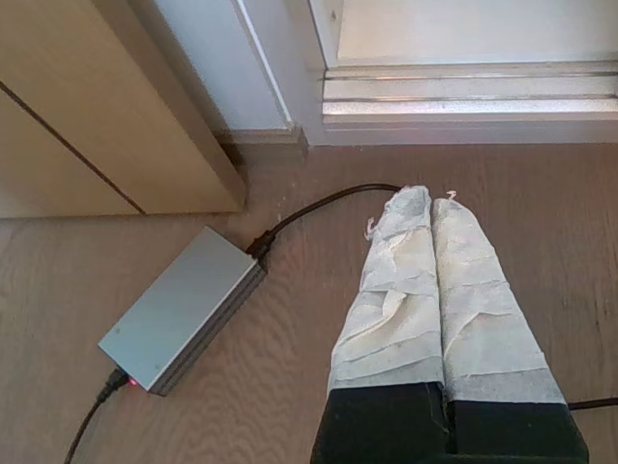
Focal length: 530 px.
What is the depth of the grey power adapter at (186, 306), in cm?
65.1
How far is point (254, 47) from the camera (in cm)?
63.4
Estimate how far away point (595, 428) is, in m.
0.650
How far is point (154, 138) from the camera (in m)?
0.605
